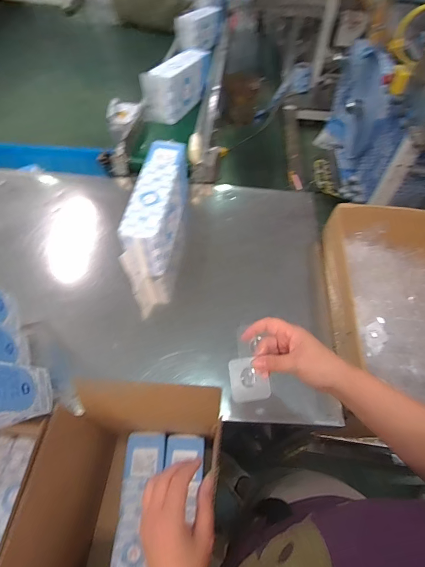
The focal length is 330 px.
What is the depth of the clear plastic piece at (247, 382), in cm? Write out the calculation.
Opposite edges: (249, 357), (249, 402)
Actual size ≈ 6.2 cm
Size in pixels = 402 − 357 = 45 px
Distance from the camera = focal length × actual size ÷ size in pixels = 330 × 6.2 ÷ 45 = 45.5 cm
